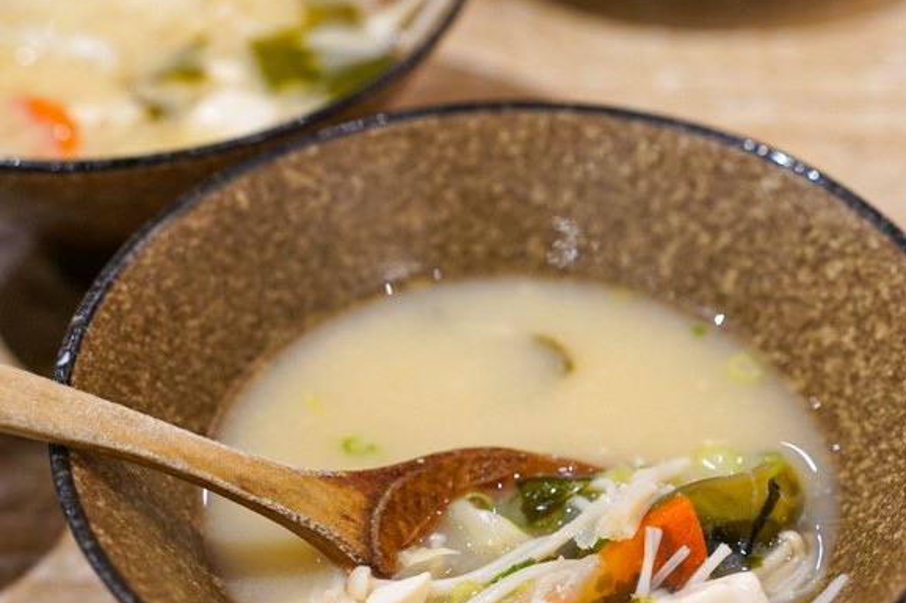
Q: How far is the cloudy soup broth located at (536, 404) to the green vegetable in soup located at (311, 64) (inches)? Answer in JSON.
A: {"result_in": 4.9}
